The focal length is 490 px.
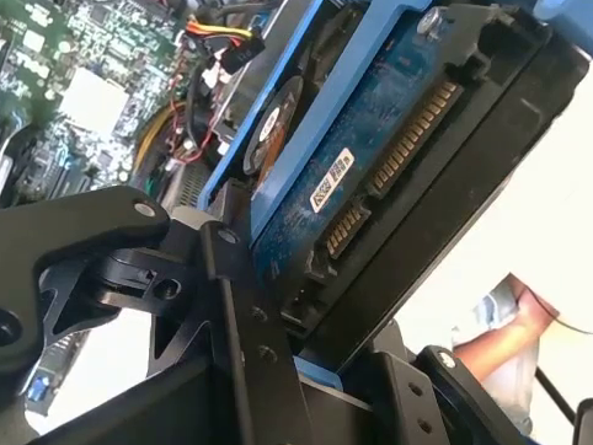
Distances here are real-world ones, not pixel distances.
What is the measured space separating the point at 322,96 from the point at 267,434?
0.299ft

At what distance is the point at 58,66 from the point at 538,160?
0.450 m

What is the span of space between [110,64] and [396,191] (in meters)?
0.365

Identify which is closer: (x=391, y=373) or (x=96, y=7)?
(x=391, y=373)

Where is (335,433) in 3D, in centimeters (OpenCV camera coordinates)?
(0.7, 3.8, 8.6)

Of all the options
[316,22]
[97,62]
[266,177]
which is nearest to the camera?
[266,177]

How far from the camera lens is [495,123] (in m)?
0.094

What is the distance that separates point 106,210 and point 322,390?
57 mm

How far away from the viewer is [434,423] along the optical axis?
0.091m

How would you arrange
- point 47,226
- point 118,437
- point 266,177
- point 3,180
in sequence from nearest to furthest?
point 118,437
point 47,226
point 266,177
point 3,180

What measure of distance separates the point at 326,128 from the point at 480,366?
2.939ft

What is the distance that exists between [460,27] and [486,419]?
3.15 inches

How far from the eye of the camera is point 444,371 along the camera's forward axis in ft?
0.380

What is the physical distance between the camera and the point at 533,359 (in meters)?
1.023

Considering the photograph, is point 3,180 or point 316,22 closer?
point 316,22

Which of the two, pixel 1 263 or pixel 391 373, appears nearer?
pixel 1 263

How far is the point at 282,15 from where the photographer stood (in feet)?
0.934

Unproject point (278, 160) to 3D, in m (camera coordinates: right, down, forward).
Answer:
(-0.005, -0.018, 0.140)

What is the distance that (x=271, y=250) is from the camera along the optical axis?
0.405 feet

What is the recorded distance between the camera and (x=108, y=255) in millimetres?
96

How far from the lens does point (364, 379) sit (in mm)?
107

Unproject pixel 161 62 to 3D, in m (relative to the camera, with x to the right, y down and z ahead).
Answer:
(-0.111, -0.132, 0.400)

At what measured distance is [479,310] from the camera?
87.5 cm
